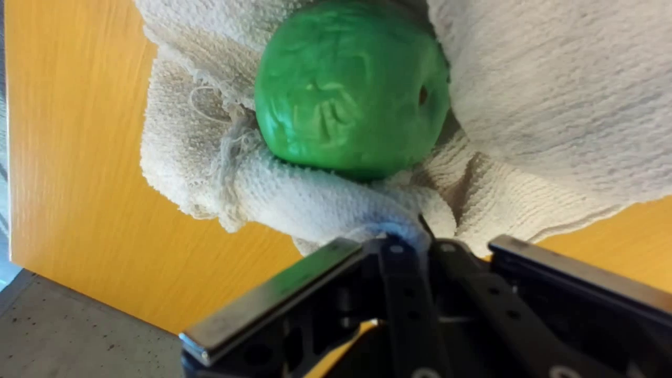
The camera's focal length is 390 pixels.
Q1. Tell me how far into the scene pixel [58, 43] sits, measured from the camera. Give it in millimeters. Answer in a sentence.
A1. Along the camera's viewing axis, pixel [58, 43] is 230 mm out.

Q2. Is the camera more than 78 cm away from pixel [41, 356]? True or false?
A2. false

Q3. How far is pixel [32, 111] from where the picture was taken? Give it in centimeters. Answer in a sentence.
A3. The range from the camera to pixel [32, 111] is 27.0 cm.

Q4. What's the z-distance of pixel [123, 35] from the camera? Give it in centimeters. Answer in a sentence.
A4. Pixel [123, 35] lies at roughly 21.9 cm from the camera.

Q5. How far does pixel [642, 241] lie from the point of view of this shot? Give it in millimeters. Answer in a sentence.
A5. Pixel [642, 241] lies at roughly 246 mm from the camera.

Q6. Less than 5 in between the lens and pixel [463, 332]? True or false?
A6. true

